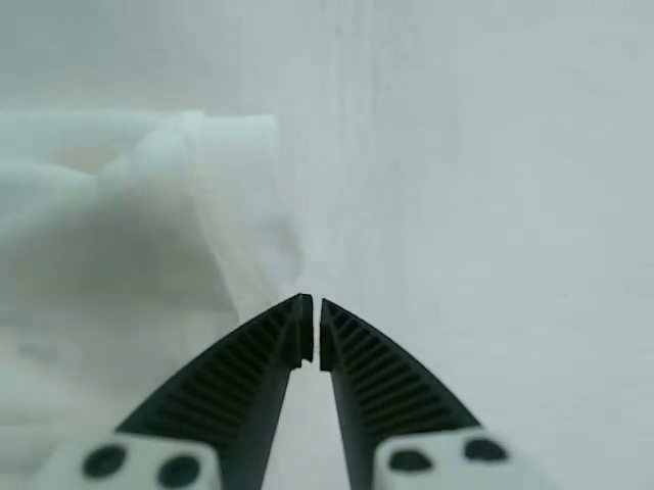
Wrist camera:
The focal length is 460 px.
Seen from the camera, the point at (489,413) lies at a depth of 16.7 centimetres.
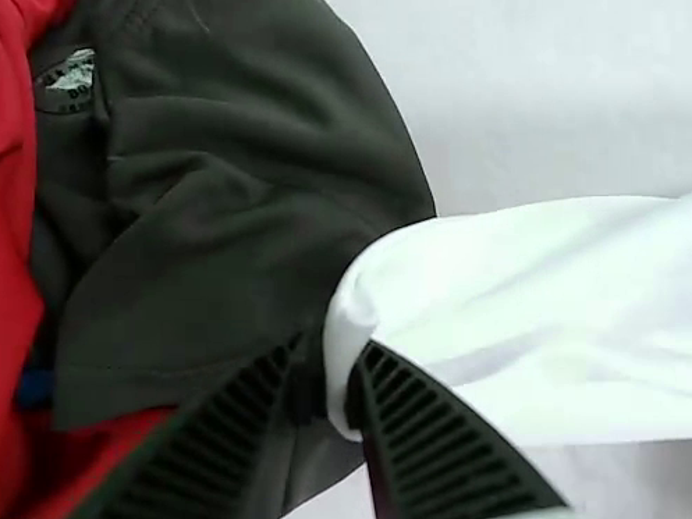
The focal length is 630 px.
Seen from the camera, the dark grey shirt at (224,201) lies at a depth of 17.9 centimetres.
